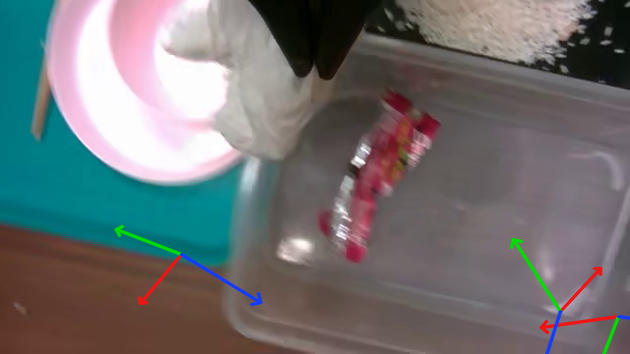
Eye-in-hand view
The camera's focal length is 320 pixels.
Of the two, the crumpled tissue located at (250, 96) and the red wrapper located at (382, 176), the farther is the red wrapper.
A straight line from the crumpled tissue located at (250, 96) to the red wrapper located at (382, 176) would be 156 millimetres long.
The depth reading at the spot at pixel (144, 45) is 265 millimetres.
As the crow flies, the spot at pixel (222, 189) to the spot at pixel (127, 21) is 159 millimetres.
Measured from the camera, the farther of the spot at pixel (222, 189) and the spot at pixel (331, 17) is the spot at pixel (222, 189).
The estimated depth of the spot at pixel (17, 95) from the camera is 281 millimetres.
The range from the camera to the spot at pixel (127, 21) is 260 millimetres.
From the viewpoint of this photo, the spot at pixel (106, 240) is 282 millimetres away.
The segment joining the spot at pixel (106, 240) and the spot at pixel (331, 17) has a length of 303 millimetres.
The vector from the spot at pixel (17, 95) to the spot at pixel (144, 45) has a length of 128 millimetres.
